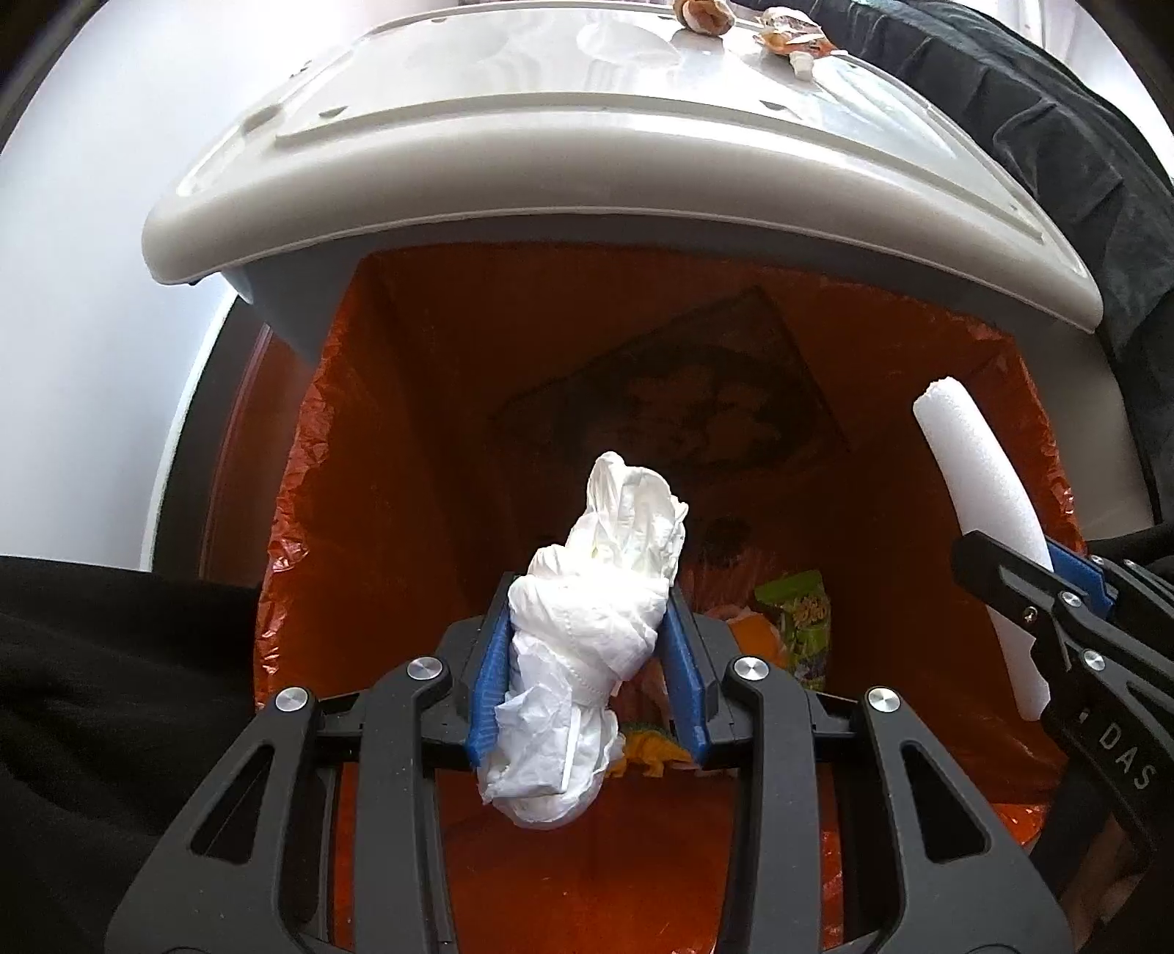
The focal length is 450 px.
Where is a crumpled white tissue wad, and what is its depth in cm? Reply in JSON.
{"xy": [588, 646], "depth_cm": 8.7}
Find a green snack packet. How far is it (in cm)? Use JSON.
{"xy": [797, 624], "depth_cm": 37.0}
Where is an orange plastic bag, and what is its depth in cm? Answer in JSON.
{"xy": [309, 470], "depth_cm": 12.4}
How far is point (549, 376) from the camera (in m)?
0.227
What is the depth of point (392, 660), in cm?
15.5
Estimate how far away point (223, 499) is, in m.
0.419
